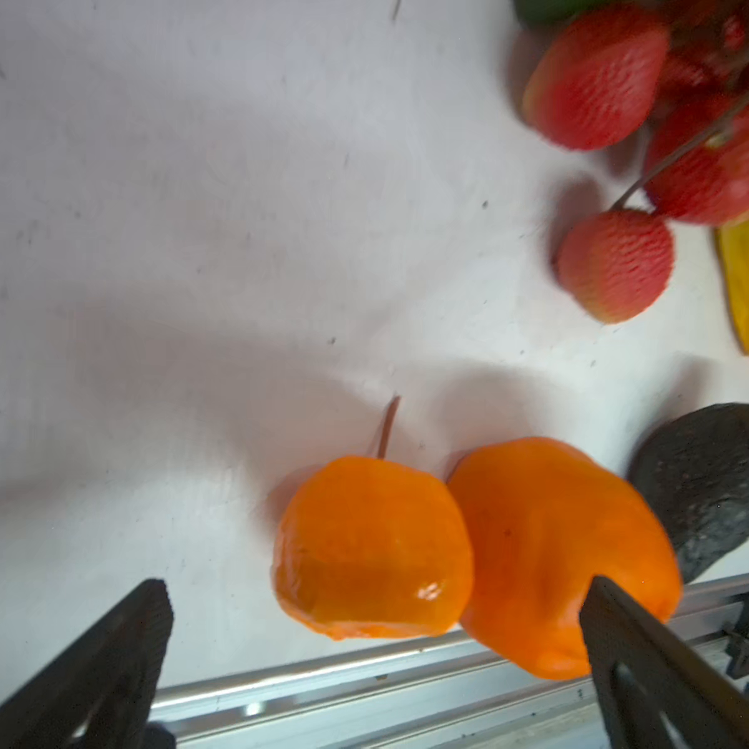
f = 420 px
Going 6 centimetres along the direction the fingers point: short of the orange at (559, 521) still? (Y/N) N
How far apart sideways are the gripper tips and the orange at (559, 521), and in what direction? Right: 5.7 centimetres
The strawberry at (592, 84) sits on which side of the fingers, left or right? Right
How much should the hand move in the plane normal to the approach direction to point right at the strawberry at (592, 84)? Right: 6.4 centimetres / up: 10.1 centimetres
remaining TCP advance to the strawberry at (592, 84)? Approx. 7.6 centimetres
